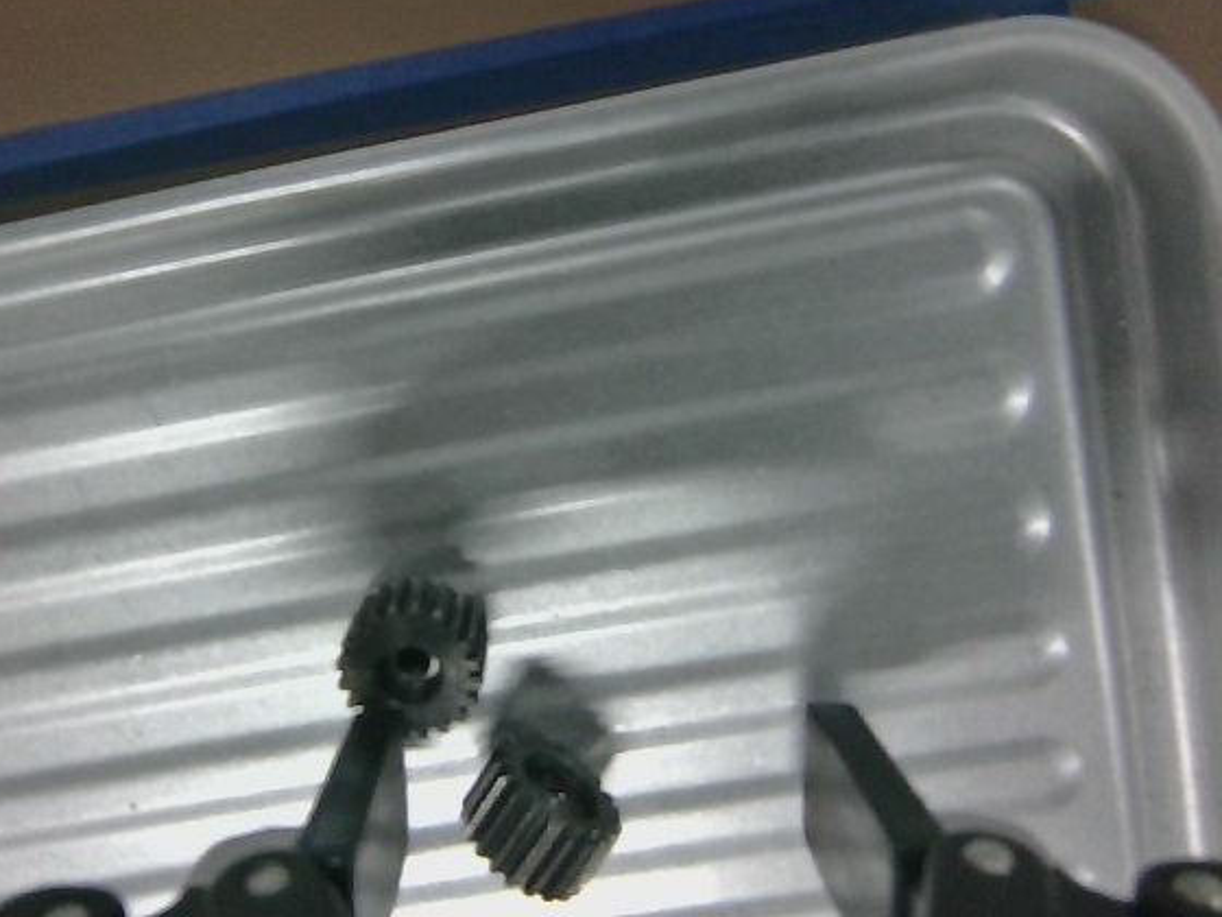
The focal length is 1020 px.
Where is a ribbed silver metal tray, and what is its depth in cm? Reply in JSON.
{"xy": [797, 380], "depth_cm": 14.6}
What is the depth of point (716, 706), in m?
0.153
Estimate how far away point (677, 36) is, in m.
0.142
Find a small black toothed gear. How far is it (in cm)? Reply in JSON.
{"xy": [415, 642], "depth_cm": 14.4}
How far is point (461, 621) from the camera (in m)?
0.147
